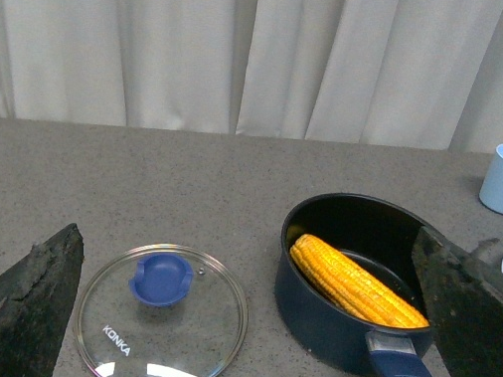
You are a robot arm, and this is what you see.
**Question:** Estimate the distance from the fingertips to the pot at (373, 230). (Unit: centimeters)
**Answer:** 39 cm

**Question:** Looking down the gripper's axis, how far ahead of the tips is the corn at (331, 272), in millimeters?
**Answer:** 204 mm

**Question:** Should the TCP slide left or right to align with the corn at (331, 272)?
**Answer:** right

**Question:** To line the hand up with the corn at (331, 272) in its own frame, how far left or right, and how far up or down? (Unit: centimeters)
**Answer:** right: 11 cm, down: 22 cm

